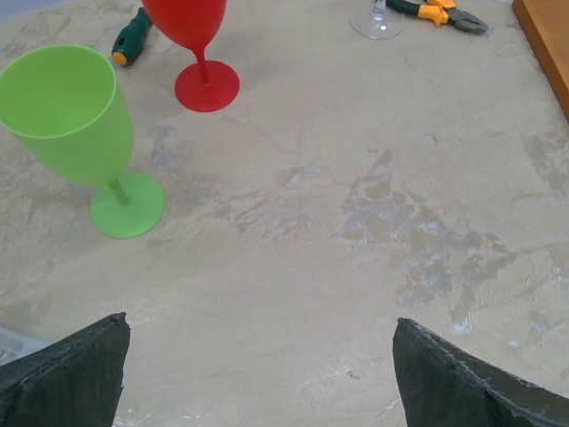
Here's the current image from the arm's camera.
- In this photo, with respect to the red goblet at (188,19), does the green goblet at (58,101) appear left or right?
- Left.
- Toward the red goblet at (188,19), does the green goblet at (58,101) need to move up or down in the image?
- Up.
